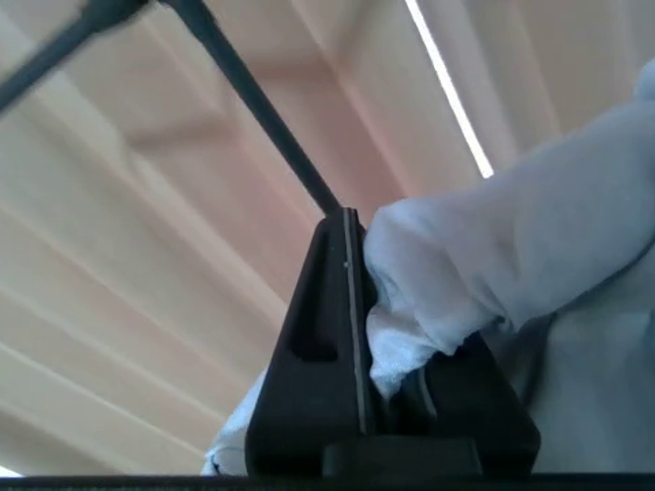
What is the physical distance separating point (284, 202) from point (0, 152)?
0.366 meters

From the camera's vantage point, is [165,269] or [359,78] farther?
[165,269]

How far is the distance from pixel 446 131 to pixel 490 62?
90 mm

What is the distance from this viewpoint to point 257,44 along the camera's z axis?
49.2 centimetres

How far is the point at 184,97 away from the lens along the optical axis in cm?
51.1

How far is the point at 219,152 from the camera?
0.554 metres

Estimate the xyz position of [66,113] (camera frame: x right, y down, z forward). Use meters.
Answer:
(-0.301, -0.152, 0.508)

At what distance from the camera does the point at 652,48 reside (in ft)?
1.552

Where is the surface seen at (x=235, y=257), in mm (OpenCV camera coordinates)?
(-138, 17, 663)

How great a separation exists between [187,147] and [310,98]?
164 mm

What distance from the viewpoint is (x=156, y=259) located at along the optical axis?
26.48 inches

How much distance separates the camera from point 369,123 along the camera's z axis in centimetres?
54.4

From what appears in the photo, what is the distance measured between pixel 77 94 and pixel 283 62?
23.5 cm

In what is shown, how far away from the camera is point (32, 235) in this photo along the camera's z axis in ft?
2.143

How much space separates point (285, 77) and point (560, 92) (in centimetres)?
31.5

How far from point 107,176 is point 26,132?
100 millimetres

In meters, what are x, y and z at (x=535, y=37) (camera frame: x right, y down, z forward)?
(0.218, -0.219, 0.460)

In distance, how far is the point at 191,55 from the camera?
0.480 m

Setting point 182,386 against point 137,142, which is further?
point 182,386

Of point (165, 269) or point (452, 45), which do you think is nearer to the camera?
point (452, 45)

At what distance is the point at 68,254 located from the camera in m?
0.679
